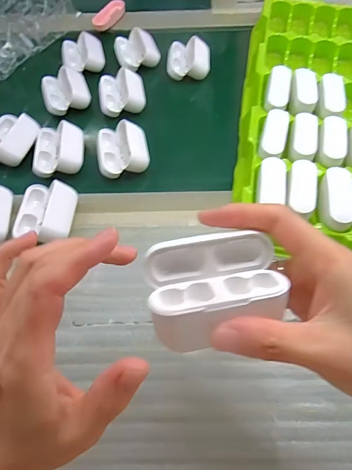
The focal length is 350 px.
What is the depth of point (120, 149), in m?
0.38
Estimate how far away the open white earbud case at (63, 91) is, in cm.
43.9
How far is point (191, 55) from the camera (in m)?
0.45
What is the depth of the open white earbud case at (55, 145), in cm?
39.1
